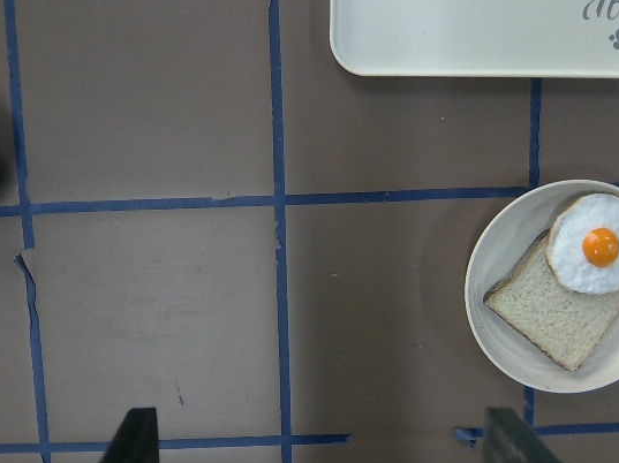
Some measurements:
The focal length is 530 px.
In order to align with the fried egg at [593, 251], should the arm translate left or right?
right
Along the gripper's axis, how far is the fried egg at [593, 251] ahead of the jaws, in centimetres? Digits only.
31.9
